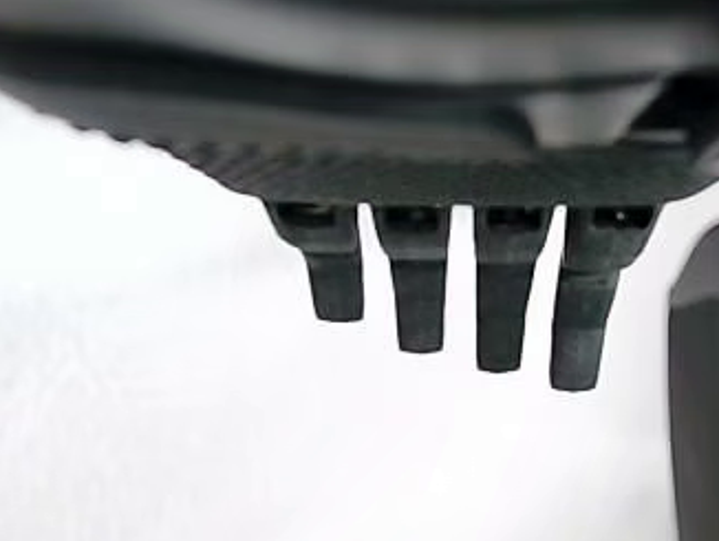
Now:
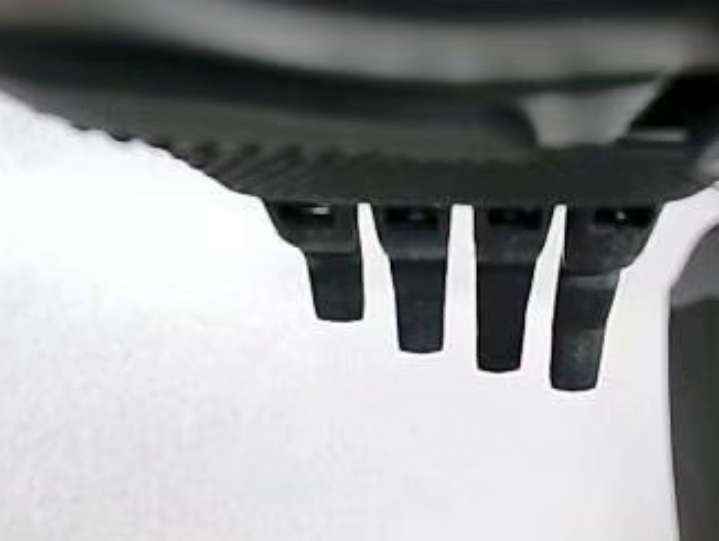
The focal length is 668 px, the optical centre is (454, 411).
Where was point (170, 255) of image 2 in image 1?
[137, 277]
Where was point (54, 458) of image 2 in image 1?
[93, 499]
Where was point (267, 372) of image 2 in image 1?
[258, 359]
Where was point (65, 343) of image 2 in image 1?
[68, 393]
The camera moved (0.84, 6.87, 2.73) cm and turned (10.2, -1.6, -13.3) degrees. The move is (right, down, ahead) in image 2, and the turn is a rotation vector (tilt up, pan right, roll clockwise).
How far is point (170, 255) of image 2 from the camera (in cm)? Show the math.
In image 1: (137, 277)
Lens distortion: small
Without the rotation = (137, 277) rotated by (-10.2, 1.6, 13.3) degrees = (192, 334)
Parallax in y = 334 − 255 = 79 px
Pixels from centre = 334 − 411 = -77 px
Depth = (focal length × move down − pixels from centre × move ahead) ÷ parallax = (668 × 6.87 − (-77) × 2.73) ÷ 79 = (4589.16 − (-210.21)) ÷ 79 = 4799.37 ÷ 79 = 60.8 cm
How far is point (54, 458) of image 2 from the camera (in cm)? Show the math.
In image 1: (93, 499)
Lens distortion: small
Without the rotation = (93, 499) rotated by (-10.2, 1.6, 13.3) degrees = (82, 535)
Parallax in y = 535 − 458 = 77 px
Pixels from centre = 535 − 411 = 124 px
Depth = (focal length × move down − pixels from centre × move ahead) ÷ parallax = (668 × 6.87 − 124 × 2.73) ÷ 77 = (4589.16 − 338.52) ÷ 77 = 4250.64 ÷ 77 = 55.2 cm
